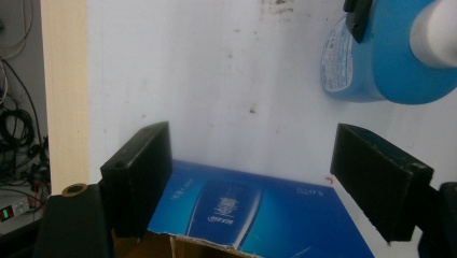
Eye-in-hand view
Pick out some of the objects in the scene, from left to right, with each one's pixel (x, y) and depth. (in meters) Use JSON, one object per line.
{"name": "black cable", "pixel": [5, 165], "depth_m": 1.208}
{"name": "black cable", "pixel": [27, 137], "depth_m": 1.203}
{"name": "blue cardboard box", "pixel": [243, 214], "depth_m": 0.211}
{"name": "blue plastic bottle", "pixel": [383, 66], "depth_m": 0.130}

